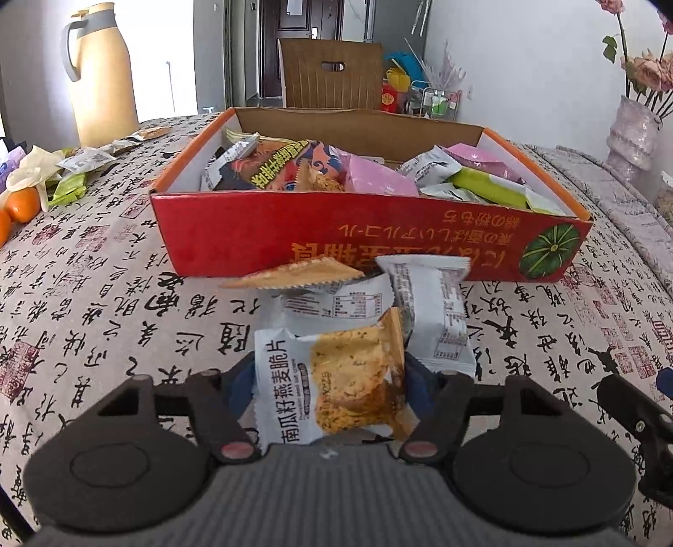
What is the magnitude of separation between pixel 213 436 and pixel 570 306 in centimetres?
27.7

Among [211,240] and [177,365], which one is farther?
[211,240]

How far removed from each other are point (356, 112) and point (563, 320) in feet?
1.02

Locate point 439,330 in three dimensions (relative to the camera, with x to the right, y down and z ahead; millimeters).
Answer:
(58, 26, 159)

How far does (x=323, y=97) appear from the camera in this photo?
100.4 cm

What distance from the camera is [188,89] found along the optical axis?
211.1cm

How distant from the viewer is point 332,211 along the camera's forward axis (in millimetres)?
175

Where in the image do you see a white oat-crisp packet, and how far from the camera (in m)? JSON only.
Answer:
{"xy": [332, 383], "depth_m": 0.123}

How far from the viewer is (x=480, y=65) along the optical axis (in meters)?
1.33

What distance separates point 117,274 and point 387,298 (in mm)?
205

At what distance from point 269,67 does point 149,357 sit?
4.79 meters

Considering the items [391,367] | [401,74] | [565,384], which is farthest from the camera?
[401,74]

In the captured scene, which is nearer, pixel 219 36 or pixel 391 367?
pixel 391 367

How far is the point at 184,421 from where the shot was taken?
0.447ft

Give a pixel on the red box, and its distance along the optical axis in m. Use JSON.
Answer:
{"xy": [370, 240], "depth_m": 0.192}

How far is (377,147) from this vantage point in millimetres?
369

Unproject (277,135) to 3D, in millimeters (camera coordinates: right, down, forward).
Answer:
(-65, -178, 351)

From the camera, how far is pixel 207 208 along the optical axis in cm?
16.9

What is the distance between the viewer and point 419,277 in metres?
0.18
